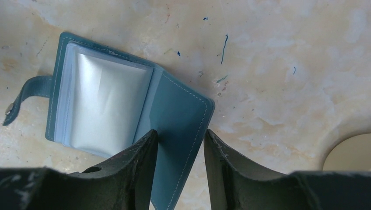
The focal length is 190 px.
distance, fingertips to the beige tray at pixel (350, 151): 6.3 inches
